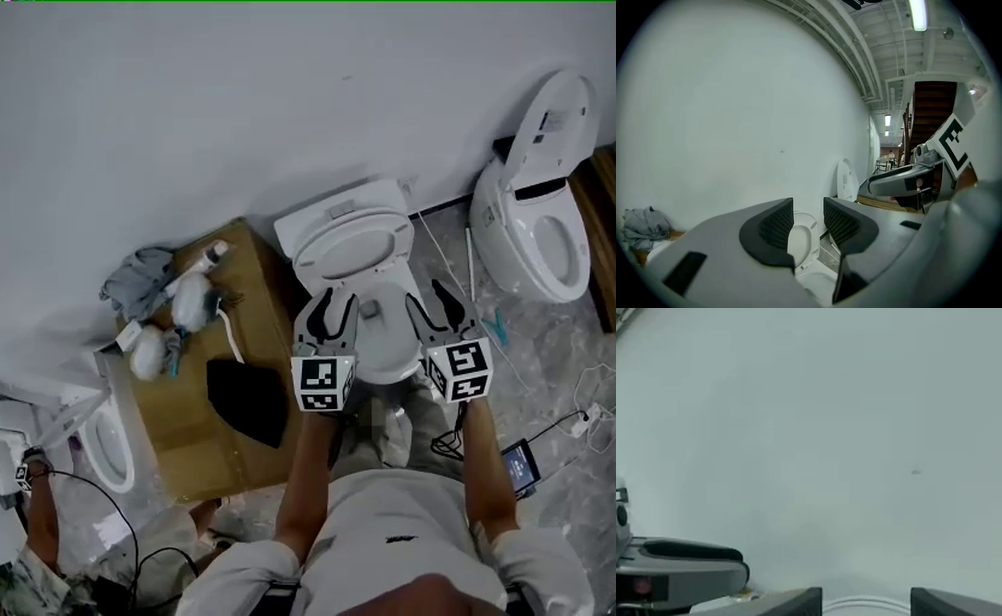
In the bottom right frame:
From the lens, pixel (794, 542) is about 24.9 in away.
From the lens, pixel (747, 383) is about 28.9 in away.
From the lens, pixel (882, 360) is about 20.8 in away.
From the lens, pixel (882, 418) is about 20.6 in away.
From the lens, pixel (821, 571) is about 23.3 in away.
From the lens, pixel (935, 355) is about 18.3 in away.
